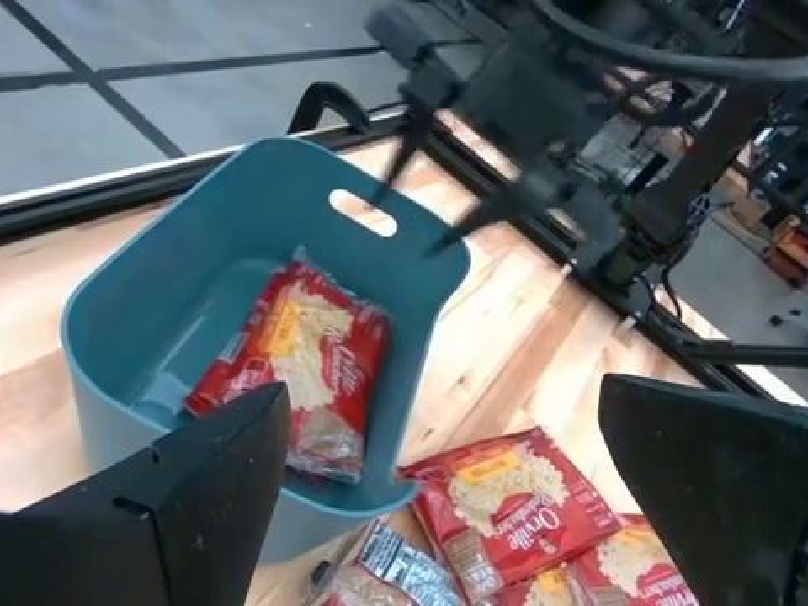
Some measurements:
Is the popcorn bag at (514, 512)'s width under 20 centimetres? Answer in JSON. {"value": true}
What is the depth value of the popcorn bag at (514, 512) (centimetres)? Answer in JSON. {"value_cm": 39.9}
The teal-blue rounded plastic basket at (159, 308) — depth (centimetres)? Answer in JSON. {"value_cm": 36.9}
